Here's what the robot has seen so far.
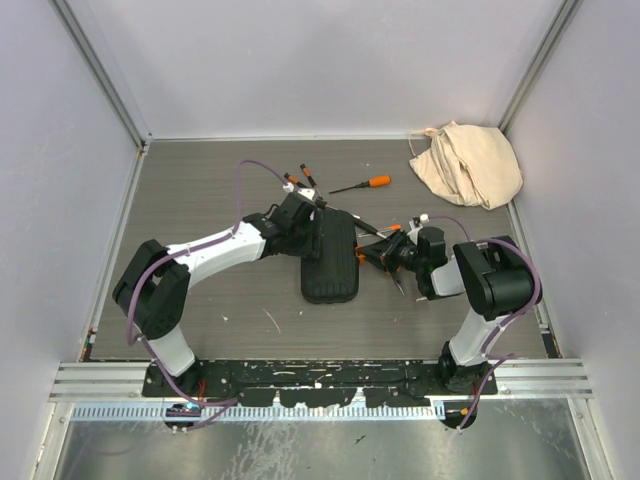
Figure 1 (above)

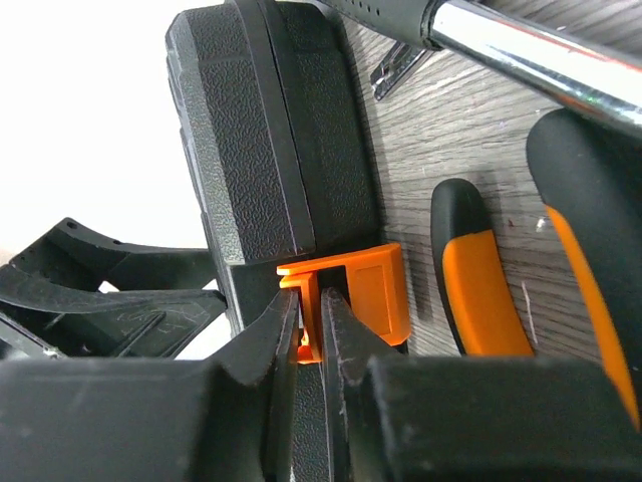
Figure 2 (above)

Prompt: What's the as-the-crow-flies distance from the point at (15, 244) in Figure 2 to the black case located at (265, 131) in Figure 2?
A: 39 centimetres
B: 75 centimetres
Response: B

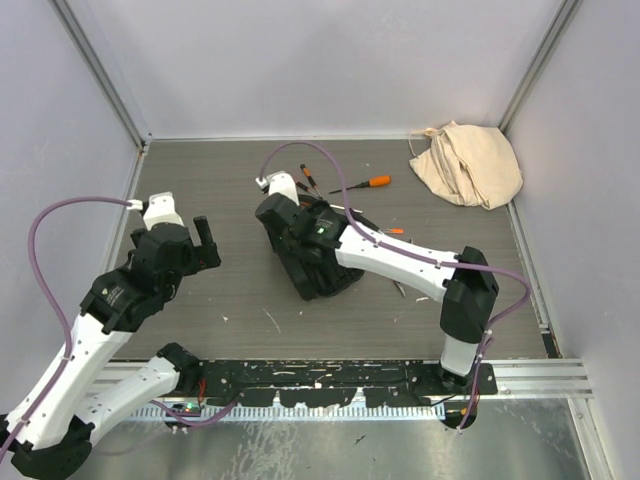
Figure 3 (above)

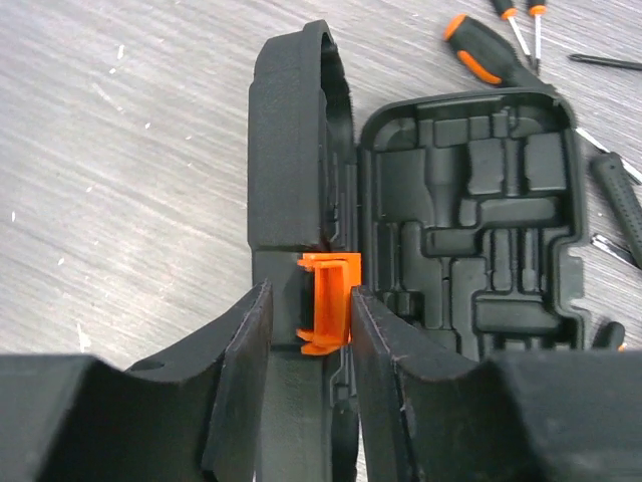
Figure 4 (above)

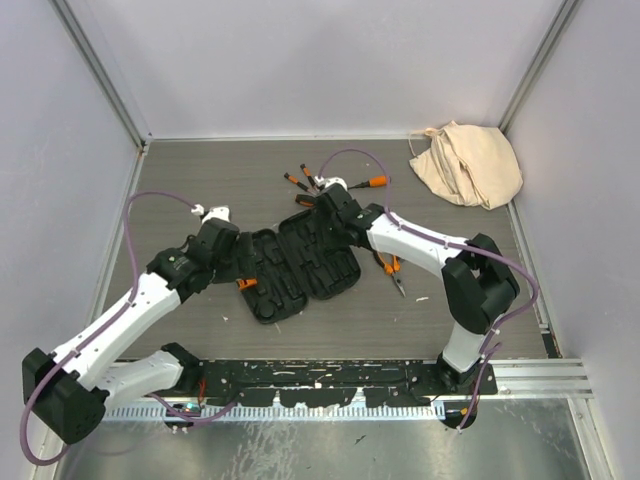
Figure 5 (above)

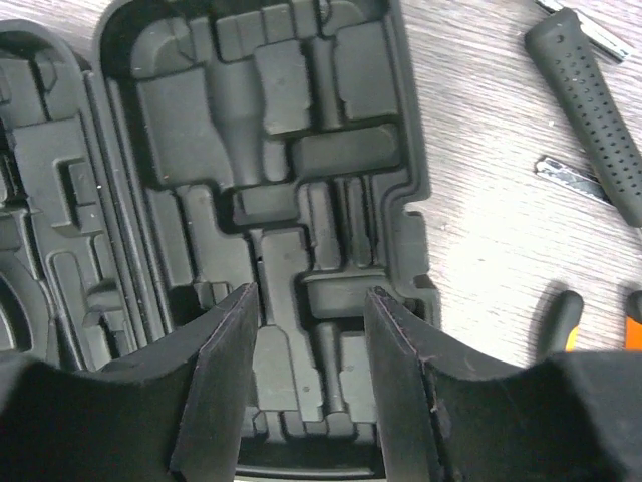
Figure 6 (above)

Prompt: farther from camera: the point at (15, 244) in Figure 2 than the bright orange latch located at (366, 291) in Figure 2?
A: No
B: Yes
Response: B

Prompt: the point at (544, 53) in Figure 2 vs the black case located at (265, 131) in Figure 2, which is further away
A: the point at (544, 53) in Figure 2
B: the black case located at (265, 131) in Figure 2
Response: B

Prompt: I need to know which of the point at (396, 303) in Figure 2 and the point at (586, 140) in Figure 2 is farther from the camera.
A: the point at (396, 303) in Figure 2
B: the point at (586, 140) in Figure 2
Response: A

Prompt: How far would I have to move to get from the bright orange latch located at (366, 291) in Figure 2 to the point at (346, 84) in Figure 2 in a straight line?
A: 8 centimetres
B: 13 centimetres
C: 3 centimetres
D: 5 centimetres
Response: A

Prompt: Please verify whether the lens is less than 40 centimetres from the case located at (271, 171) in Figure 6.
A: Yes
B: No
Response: A

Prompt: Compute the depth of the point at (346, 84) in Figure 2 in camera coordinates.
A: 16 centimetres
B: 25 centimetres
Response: A

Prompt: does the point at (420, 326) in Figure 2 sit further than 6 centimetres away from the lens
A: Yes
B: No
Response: A

